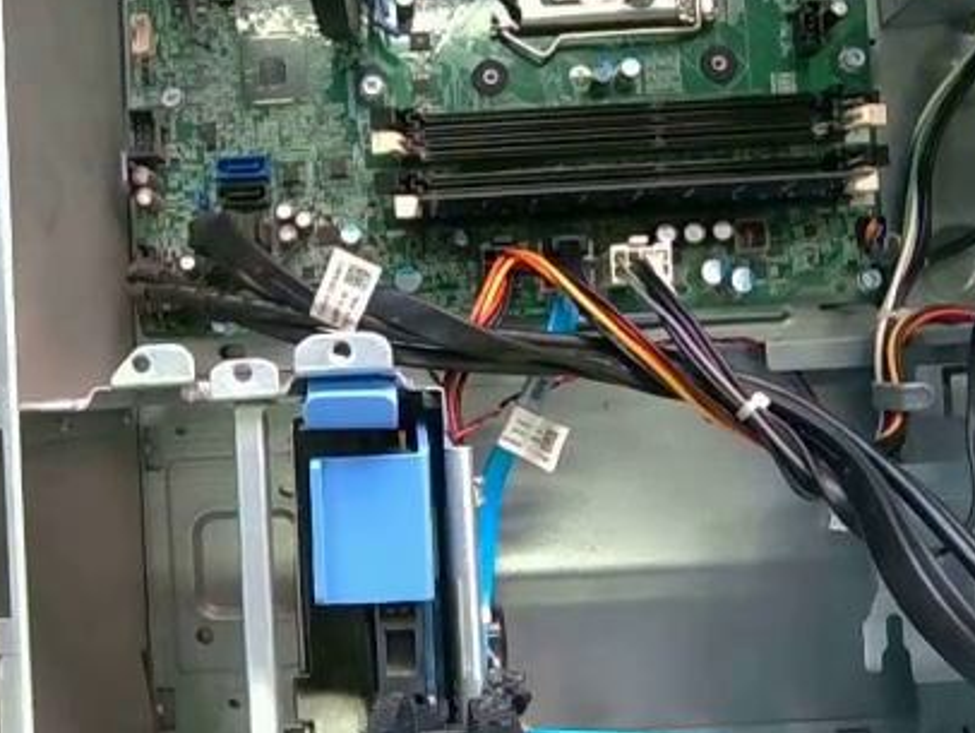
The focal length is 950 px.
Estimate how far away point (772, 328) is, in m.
0.31
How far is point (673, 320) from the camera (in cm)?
26.1
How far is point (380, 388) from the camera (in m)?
0.17
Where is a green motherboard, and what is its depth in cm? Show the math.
Pixel: (234, 75)
Opposite edges: (128, 43), (868, 43)
Size in pixels = 868 - 128 = 740 px
Real size ~ 24.4 cm
Depth = focal length * real size / size in pixels = 950 * 24.4 / 740 = 31.3 cm
